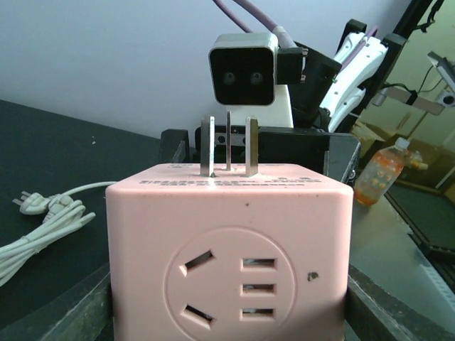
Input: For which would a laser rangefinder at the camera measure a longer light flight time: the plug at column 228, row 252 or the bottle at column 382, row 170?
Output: the bottle
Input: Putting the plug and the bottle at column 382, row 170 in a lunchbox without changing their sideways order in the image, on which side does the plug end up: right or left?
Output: left
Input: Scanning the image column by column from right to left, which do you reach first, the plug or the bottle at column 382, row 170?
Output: the bottle
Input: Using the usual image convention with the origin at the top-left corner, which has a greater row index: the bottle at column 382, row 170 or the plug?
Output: the plug
